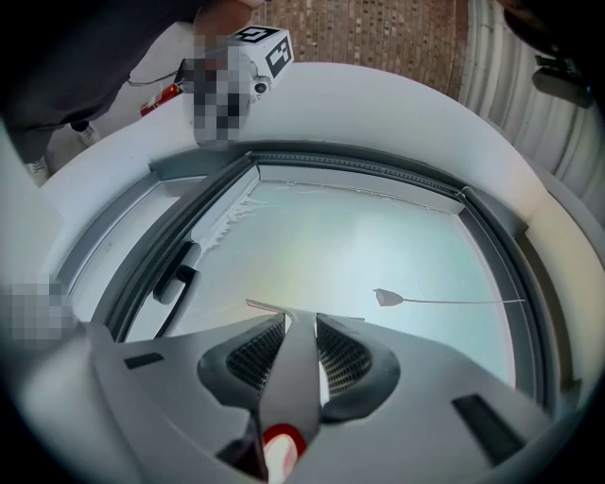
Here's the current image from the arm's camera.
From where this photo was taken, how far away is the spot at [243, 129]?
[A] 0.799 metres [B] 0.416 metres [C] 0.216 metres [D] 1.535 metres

[B]

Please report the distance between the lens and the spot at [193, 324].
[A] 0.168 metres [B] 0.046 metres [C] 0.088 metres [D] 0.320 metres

[A]

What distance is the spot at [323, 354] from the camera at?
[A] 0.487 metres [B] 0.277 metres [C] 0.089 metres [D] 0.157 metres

[C]

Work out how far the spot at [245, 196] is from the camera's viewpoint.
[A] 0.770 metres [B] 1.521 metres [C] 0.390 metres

[C]

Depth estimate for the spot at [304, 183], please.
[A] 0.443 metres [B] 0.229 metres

[A]

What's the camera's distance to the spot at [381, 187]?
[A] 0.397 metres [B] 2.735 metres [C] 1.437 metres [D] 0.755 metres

[A]

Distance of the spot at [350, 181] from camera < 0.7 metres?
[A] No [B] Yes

[B]

